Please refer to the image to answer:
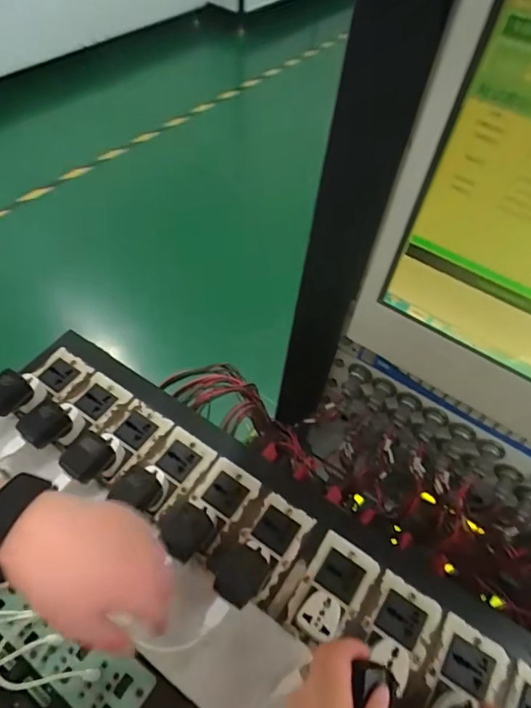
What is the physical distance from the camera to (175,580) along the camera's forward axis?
47.8 cm

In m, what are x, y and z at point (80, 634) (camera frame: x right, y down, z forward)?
(-0.121, 0.183, 0.302)

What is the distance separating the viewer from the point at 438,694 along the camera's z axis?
429mm

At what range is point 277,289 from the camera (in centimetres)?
103.7

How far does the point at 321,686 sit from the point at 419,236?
0.34m

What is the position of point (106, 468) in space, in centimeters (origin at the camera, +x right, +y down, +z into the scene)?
(-17.7, 12.8, 51.5)

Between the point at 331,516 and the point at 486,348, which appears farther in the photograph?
the point at 331,516

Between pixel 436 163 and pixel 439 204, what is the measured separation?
0.096 feet

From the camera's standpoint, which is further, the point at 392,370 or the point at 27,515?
the point at 392,370

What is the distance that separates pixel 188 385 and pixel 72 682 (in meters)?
0.37

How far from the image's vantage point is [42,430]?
52.2 centimetres

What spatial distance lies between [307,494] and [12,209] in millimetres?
2320

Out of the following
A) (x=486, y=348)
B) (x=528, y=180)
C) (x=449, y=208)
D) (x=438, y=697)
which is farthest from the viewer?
(x=438, y=697)

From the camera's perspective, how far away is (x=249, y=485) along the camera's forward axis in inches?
21.22

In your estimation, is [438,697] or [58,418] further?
[58,418]

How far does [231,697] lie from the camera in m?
0.42

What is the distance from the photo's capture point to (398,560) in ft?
1.91

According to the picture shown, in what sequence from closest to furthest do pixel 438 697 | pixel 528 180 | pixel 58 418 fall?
1. pixel 528 180
2. pixel 438 697
3. pixel 58 418

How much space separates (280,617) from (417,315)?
328 millimetres

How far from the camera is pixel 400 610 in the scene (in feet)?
1.52

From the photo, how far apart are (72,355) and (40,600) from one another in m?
0.40

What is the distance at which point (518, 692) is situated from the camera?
0.43m

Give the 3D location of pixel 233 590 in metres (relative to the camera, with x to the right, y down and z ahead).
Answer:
(-0.029, 0.220, 0.432)
